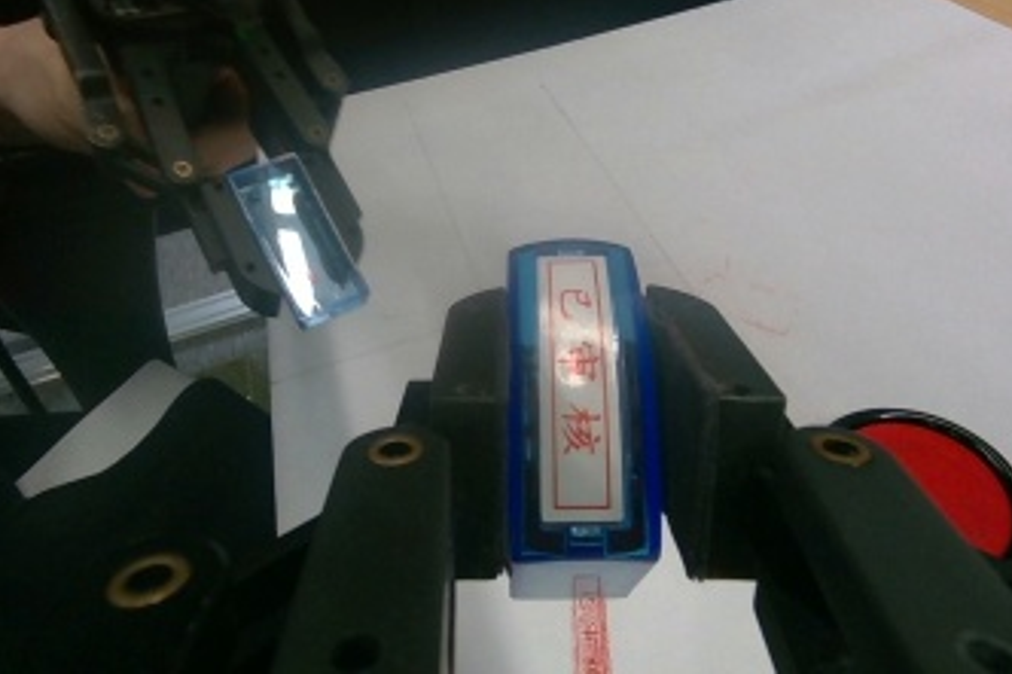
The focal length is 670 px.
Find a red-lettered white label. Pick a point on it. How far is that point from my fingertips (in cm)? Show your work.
Where the fingertips would meet: at (569, 345), depth ≈ 11.2 cm
Red-lettered white label: at (577, 330), depth ≈ 9.2 cm
Forward = object depth - fingertip depth = 9.2 - 11.2 = -2.0 cm
Right of the fingertips ≈ 0.0 cm
Down from the fingertips ≈ -0.3 cm
Total distance = sqrt(forward^2 + right^2 + down^2) = sqrt((-2.0)^2 + 0.0^2 + (-0.3)^2) = 2.0 cm
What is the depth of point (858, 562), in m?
0.055
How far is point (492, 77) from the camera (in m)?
0.477
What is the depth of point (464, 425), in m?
0.075
